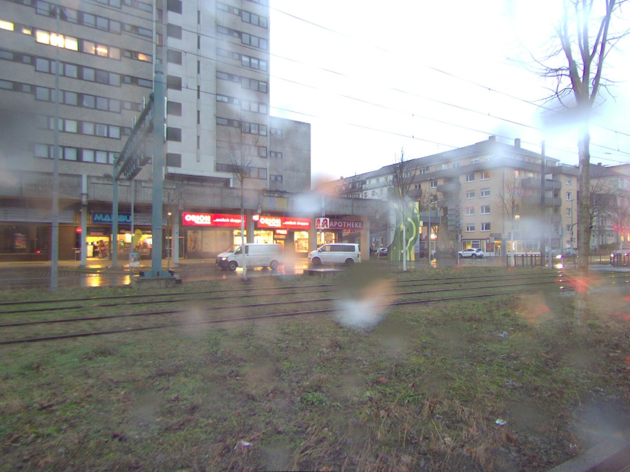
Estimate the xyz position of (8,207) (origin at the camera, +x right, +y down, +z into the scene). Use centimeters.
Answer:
(-2231, -201, 2725)

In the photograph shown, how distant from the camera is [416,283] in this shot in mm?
13743

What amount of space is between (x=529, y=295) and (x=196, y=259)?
2883cm

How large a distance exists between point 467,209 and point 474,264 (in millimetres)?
45318

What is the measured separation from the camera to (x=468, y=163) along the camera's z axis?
222 feet

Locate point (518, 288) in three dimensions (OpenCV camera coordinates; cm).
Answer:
(613, 153, 1197)

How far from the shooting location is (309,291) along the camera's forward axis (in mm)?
10902

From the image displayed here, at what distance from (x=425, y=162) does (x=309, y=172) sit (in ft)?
86.7

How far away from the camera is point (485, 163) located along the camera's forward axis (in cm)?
6504

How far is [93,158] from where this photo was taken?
4006 cm

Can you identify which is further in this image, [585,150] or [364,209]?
[364,209]

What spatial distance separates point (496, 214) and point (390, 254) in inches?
1098

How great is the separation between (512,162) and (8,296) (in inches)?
2709

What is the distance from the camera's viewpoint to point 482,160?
65.6 m

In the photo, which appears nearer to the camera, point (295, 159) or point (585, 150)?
point (585, 150)

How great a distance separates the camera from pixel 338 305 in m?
8.84

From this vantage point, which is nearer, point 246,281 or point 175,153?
point 246,281

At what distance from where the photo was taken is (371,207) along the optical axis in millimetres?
43583

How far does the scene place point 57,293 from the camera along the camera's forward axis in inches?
402

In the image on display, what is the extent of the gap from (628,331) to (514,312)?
1.91 metres

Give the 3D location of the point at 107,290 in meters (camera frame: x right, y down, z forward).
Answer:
(-6.04, 1.52, 11.02)

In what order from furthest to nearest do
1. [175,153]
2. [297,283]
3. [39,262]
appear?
[175,153]
[39,262]
[297,283]

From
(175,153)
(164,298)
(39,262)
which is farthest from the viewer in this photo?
(175,153)
